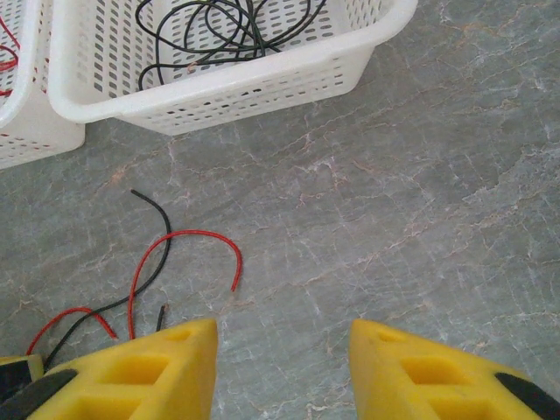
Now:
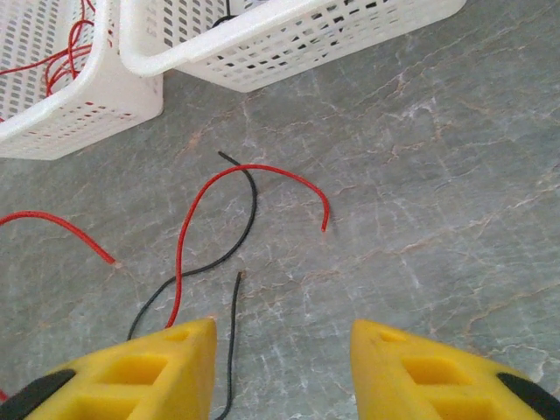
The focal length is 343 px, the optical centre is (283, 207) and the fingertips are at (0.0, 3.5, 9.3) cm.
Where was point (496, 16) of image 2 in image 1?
[378, 97]
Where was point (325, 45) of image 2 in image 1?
[246, 106]
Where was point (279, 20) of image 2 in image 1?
[209, 93]
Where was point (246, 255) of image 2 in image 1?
[168, 288]
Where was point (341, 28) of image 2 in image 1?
[259, 96]
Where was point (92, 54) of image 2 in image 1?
[15, 92]
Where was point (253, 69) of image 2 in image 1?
[181, 119]
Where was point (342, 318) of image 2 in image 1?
[256, 344]
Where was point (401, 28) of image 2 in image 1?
[308, 98]
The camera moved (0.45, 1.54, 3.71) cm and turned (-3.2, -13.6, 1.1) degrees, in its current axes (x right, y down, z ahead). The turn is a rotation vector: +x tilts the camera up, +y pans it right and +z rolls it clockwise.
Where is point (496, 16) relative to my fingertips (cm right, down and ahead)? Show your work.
Same point in image 1: (378, 97)
Lens distortion: small
With the camera's turn undone = (378, 97) rotated by (3.2, 13.6, -1.1) degrees = (474, 60)
Shift in y = 60 - 16 = 44 px
Pixels from centre = 60 - 207 = -147 px
Depth = (focal length * move down - pixels from centre * move ahead) / shift = (343 * 1.54 - (-147) * 3.71) / 44 = (528.22 - (-545.37)) / 44 = 1073.59 / 44 = 24.4 cm
Right of the camera ≈ 15.4 cm
Down from the camera ≈ -13.8 cm
Offset = (right, down, depth) - fingertips = (15.4, -13.8, 24.4) - (0.0, 3.5, 9.3) = (15.4, -17.3, 15.1) cm
Would the fingertips close on that exact spot? no
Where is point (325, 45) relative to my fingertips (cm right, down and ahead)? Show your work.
Same point in image 1: (246, 106)
Lens distortion: small
With the camera's turn undone = (246, 106) rotated by (3.2, 13.6, -1.1) degrees = (326, 84)
Shift in y = 84 - 45 = 39 px
Pixels from centre = 84 - 207 = -123 px
Depth = (focal length * move down - pixels from centre * move ahead) / shift = (343 * 1.54 - (-123) * 3.71) / 39 = (528.22 - (-456.33)) / 39 = 984.55 / 39 = 25.2 cm
Right of the camera = (x - centre x) * depth / focal length = (325 - 283) * 25.2 / 343 = 3.1 cm
Down from the camera = (y - centre y) * depth / focal length = (45 - 207) * 25.2 / 343 = -11.9 cm
Offset = (right, down, depth) - fingertips = (3.1, -11.9, 25.2) - (0.0, 3.5, 9.3) = (3.1, -15.4, 15.9) cm
Would the fingertips close on that exact spot? no
